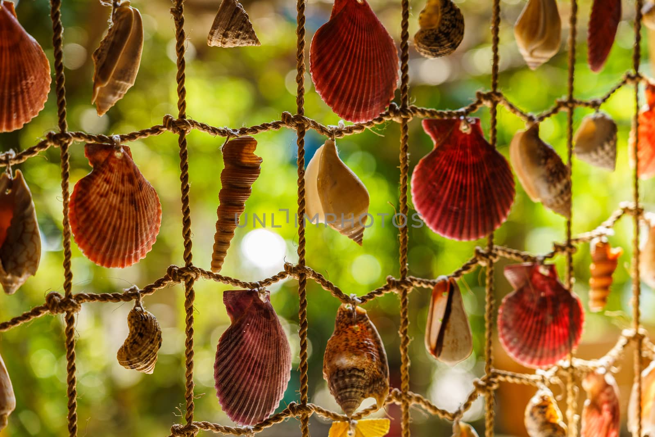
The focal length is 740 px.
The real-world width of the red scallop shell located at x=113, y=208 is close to 35 mm.
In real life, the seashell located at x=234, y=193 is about 55 mm long.
